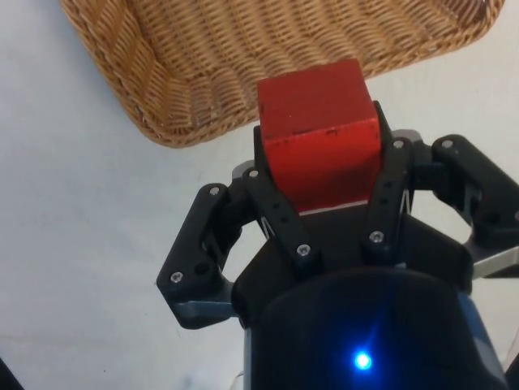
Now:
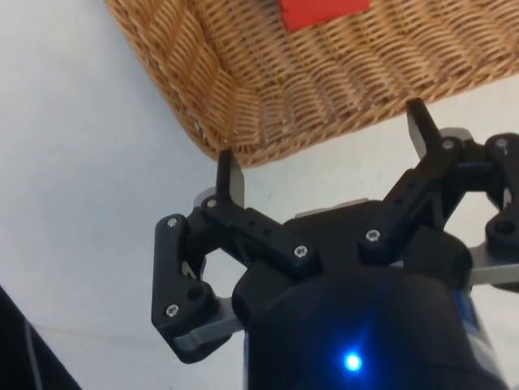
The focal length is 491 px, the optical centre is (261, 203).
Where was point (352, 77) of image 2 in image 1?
[267, 71]
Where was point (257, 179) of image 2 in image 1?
[190, 158]
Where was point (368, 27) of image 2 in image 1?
[280, 29]
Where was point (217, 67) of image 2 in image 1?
[153, 60]
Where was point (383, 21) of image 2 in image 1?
[291, 25]
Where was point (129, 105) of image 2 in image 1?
[70, 92]
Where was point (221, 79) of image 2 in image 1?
[157, 70]
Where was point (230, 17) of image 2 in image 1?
[164, 16]
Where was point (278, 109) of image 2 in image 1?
[207, 97]
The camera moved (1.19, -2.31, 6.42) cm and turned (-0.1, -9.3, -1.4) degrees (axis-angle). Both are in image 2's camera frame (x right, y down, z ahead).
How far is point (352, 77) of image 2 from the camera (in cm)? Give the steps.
Match in image 1: (267, 71)
Lens distortion: small
Corrected for the turn = (267, 71) rotated by (0.1, 9.3, 1.4) degrees = (351, 69)
Parallax in y = 69 - 77 = -8 px, too small to triangulate
Estimated depth ≈ 34.1 cm
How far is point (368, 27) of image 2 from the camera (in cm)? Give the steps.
Match in image 1: (280, 29)
Lens distortion: small
Corrected for the turn = (280, 29) rotated by (0.1, 9.3, 1.4) degrees = (365, 26)
Parallax in x = 365 - 368 = -3 px, too small to triangulate
Estimated depth ≈ 33.9 cm
